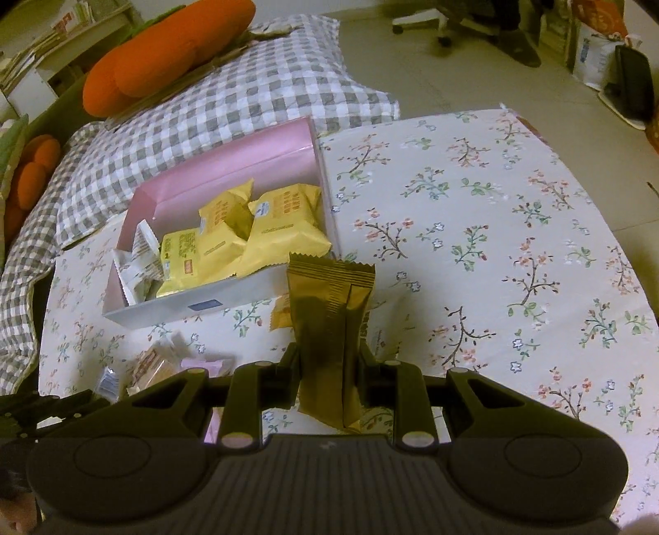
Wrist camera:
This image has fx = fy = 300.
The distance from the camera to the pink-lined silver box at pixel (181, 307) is 25.8 cm.
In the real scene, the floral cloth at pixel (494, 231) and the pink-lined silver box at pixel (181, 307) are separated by 29.6 cm, point to point.
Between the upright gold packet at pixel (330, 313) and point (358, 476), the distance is 7.5 cm.
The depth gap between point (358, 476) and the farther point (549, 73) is 82.2 cm.
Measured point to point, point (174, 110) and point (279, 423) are 44.0 cm apart.
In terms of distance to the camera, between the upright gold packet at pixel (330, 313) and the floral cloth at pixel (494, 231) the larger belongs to the floral cloth.
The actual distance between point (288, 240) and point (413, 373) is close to 15.2 cm.
